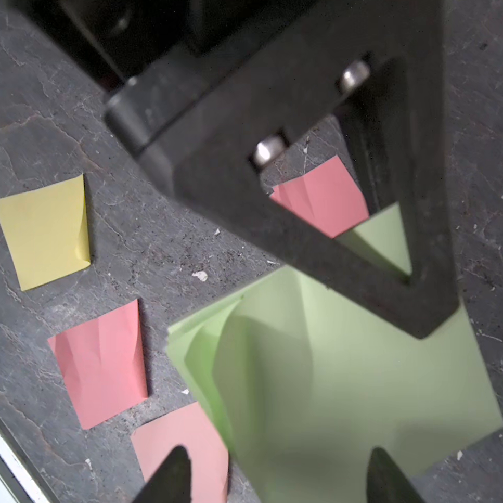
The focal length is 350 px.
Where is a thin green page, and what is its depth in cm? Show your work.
Position in the image: (313, 385)
Opposite edges: (279, 269), (385, 449)
Span in pixels = √((385 − 279)² + (449 − 269)²) = 209 px
Real span ≈ 6.0 cm
Depth = focal length × real span / span in pixels = 350 × 6.0 / 209 = 10.0 cm
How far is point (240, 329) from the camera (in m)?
0.090
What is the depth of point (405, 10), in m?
0.064
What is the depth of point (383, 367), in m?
0.099
